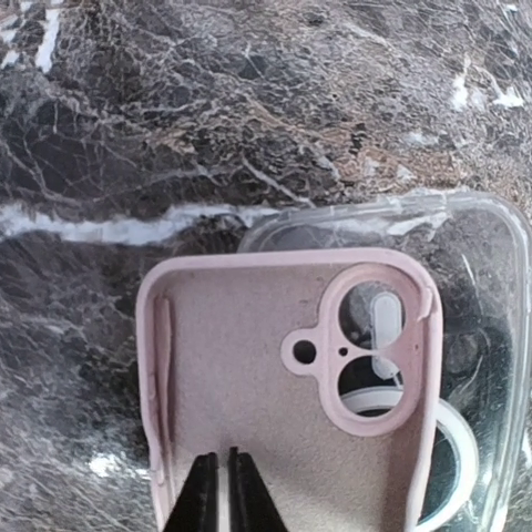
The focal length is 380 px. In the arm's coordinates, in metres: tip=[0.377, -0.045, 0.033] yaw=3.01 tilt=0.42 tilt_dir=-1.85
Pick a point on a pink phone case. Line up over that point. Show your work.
Pink phone case: pixel (257, 388)
Going straight down, the gripper lands at: (219, 439)
Gap right in the image ≈ 0.008 m
Gap up in the image ≈ 0.024 m
Image right, in the arm's axes = (cos(yaw), sin(yaw)) = (cos(3.01), sin(3.01)) = (-0.991, 0.131)
Image up, in the arm's axes = (-sin(yaw), cos(yaw)) = (-0.131, -0.991)
Move = gap right × image right + gap up × image up = 0.008 × (-0.991, 0.131) + 0.024 × (-0.131, -0.991) = (-0.011, -0.023) m
Target = tip + move = (0.377, -0.045) + (-0.011, -0.023) = (0.366, -0.068) m
Distance to move = √((-0.011)² + (-0.023)²) = 0.025 m
Lined up to begin with (within 0.02 m)? 0.025 ≥ 0.02, so no
